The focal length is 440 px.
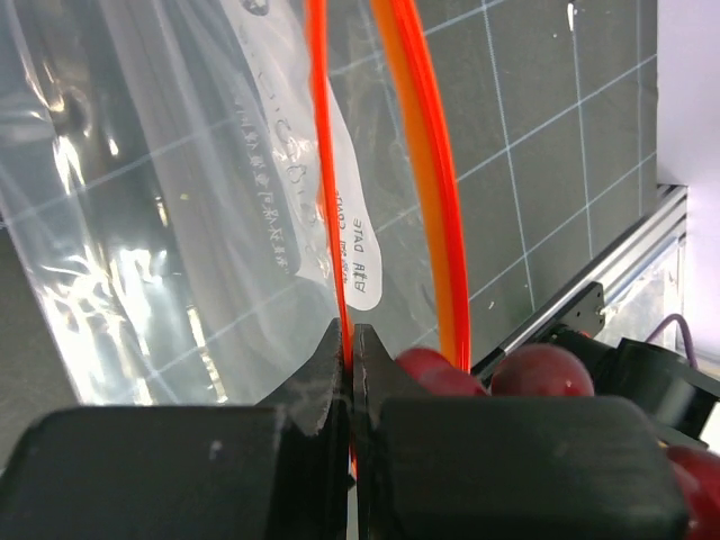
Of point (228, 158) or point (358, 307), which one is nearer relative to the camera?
point (228, 158)

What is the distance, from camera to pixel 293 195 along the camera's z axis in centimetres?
27.6

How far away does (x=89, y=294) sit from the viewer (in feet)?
0.75

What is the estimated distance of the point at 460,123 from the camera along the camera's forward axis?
13.25 inches

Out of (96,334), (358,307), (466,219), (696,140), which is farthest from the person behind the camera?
(696,140)

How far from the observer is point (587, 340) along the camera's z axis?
17.40 inches

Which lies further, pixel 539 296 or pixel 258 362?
pixel 539 296

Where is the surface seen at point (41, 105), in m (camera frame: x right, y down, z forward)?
(-0.144, -0.075, 0.197)

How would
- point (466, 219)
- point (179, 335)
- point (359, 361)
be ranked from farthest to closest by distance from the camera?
1. point (466, 219)
2. point (179, 335)
3. point (359, 361)

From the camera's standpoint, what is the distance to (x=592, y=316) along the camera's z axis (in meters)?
0.51

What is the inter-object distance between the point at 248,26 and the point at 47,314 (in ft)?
0.60

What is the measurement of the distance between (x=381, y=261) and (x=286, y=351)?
0.311 ft

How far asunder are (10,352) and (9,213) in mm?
69

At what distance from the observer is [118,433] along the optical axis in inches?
1.35

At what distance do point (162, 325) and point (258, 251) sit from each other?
0.229ft

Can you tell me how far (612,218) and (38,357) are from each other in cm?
53.9

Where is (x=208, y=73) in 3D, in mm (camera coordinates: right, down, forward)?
(-80, -105, 232)

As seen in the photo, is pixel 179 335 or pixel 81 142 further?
pixel 179 335

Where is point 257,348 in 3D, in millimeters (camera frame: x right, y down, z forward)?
(-69, 50, 291)

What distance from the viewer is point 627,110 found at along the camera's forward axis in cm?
45.9

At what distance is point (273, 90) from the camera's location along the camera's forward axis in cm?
25.2

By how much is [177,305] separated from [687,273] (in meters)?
0.70

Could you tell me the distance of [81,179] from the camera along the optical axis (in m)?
0.21
